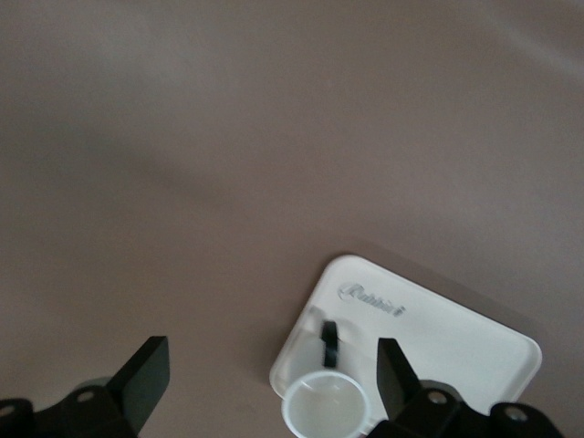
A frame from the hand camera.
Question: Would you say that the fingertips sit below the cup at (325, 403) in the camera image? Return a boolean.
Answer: False

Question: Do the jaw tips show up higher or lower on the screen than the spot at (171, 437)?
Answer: Higher

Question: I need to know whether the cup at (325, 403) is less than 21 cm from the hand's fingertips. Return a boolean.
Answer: False

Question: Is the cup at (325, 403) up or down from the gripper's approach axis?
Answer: Down

